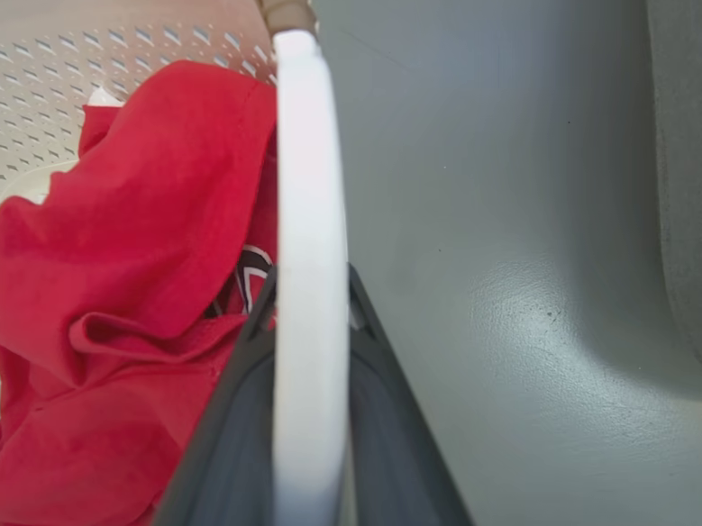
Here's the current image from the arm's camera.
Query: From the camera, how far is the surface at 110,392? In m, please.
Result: approx. 0.131 m
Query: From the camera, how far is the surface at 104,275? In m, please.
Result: approx. 0.130 m
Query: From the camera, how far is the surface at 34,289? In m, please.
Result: approx. 0.126 m
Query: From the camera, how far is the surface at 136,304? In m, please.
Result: approx. 0.137 m
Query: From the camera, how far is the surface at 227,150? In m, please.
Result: approx. 0.144 m
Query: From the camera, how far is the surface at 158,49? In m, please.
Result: approx. 0.175 m
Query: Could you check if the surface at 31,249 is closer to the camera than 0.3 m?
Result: yes
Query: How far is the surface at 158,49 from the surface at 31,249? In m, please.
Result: approx. 0.101 m
